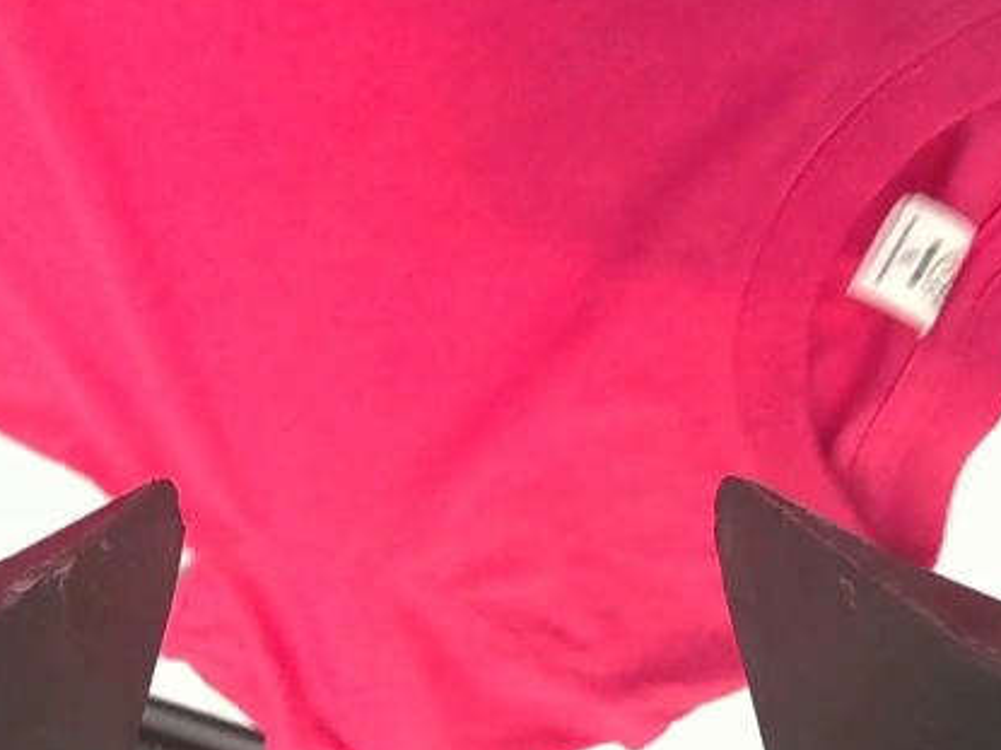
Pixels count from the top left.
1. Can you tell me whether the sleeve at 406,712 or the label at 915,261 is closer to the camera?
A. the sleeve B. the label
B
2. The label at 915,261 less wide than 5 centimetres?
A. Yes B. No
A
